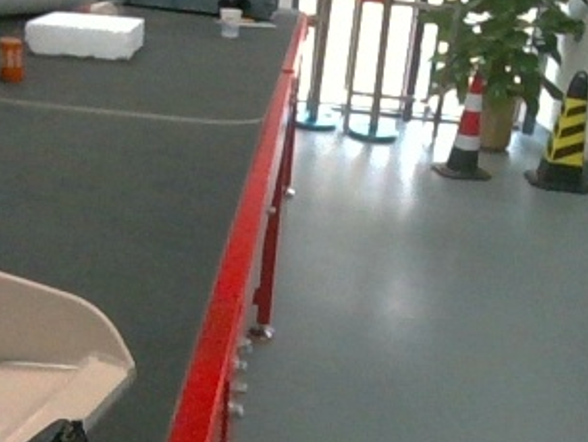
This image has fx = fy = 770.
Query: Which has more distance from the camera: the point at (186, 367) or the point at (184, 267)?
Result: The point at (184, 267)
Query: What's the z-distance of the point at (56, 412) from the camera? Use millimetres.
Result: 316 millimeters
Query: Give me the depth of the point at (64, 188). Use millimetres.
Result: 1061 millimeters
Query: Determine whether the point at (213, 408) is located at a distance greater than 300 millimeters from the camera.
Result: Yes
